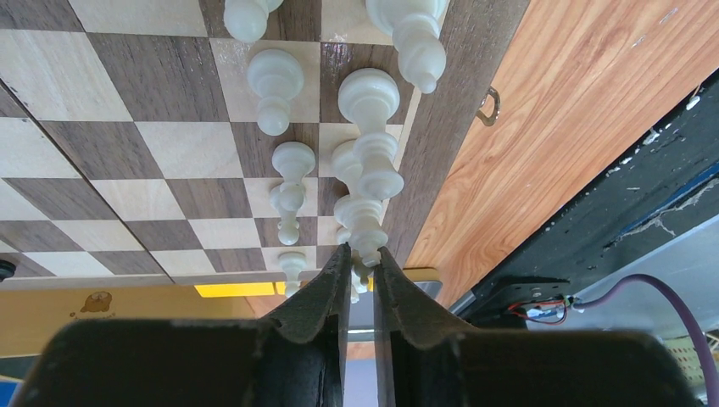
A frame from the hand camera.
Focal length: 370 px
**Question:** Teleop here, how wide is the small white pawn near <275, 76> so I can set the jaws? (in millimeters) Leave out the unit.
**Answer:** 13

**Question:** How far from the camera would you say the small white pawn near <275, 76> is? (in millimeters) Leave out the unit.
**Answer:** 99

